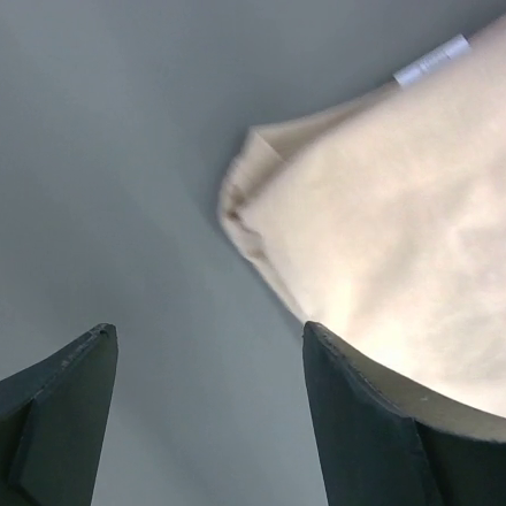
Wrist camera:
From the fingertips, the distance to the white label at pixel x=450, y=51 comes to 6.4 inches.
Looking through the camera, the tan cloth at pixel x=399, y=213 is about 8.2 inches away.
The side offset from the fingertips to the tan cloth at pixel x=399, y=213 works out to 3.5 inches right.
